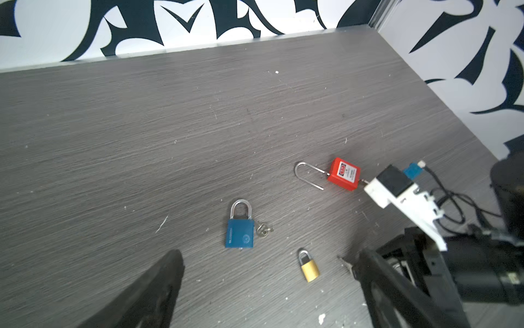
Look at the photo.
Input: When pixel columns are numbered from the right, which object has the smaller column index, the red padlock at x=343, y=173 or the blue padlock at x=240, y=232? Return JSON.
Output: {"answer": "the red padlock"}
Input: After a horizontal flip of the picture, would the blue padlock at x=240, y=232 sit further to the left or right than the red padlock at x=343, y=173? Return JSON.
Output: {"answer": "right"}
